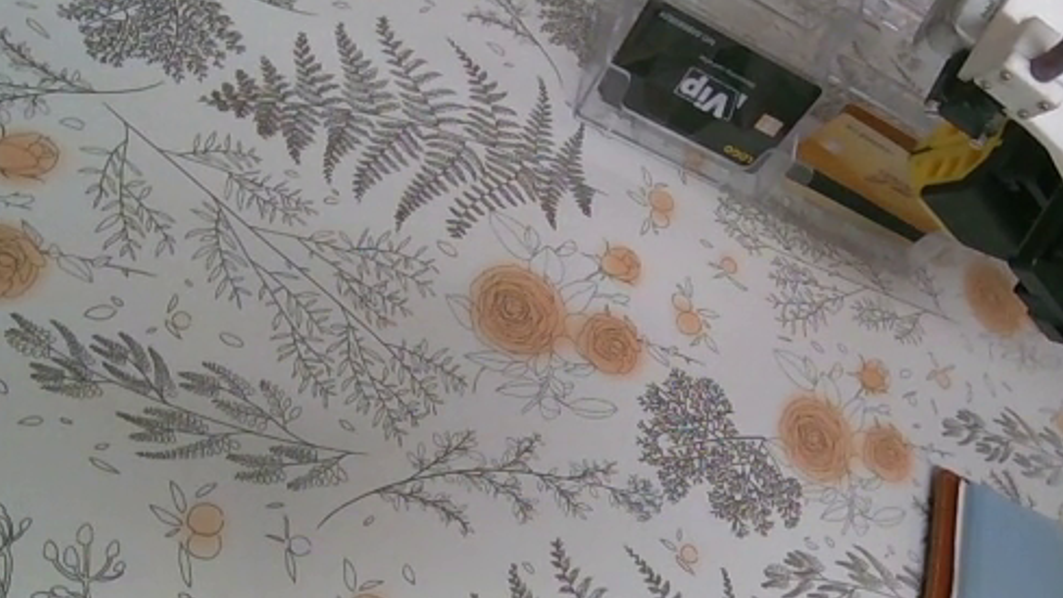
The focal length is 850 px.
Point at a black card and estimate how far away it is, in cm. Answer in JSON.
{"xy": [701, 83], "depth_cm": 37.7}
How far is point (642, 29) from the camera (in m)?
0.359
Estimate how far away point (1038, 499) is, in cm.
43.1
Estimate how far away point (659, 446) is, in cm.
34.2
